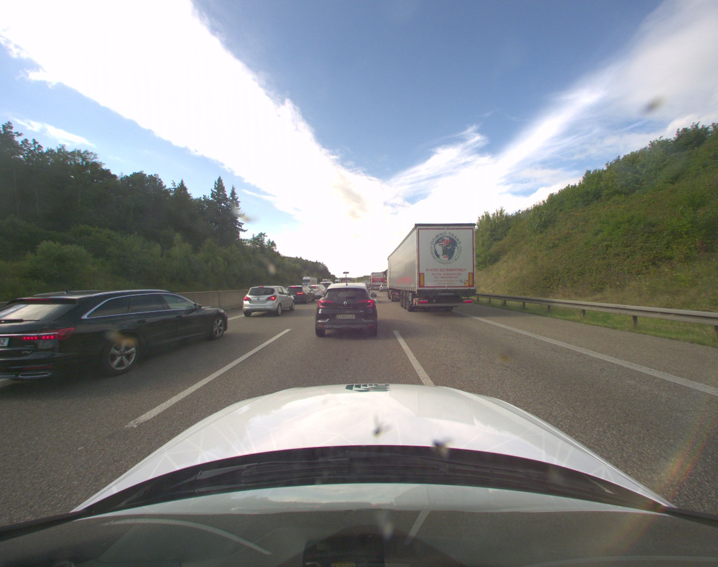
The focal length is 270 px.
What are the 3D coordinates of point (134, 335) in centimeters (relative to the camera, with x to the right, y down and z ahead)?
(-413, 96, 483)

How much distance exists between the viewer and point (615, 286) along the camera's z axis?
1378 cm

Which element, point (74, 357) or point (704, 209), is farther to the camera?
point (704, 209)

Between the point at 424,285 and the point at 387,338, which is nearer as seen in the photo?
the point at 387,338

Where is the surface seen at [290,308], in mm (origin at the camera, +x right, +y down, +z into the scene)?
(-4175, 1504, 15351)

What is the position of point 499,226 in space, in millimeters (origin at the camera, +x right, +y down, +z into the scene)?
(23801, -9742, 47366)

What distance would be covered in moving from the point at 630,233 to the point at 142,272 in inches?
1972

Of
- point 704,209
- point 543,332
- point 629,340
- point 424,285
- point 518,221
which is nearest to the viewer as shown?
point 629,340

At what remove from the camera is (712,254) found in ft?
37.8

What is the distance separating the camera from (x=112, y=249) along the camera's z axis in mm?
35201

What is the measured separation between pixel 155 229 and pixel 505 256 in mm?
80833

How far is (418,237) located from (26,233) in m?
47.5

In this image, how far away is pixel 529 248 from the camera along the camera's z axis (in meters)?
27.6

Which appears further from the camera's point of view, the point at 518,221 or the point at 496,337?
the point at 518,221

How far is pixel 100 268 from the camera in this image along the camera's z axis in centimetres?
3397

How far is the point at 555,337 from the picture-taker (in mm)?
7177

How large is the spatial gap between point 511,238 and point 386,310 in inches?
1221

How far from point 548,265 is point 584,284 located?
179 inches

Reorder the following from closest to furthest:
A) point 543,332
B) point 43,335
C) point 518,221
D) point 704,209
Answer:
point 43,335, point 543,332, point 704,209, point 518,221

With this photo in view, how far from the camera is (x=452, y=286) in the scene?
11.4 metres

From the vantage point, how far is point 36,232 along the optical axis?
3290cm

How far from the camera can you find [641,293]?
39.6ft

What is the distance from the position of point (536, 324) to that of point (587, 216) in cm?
2395
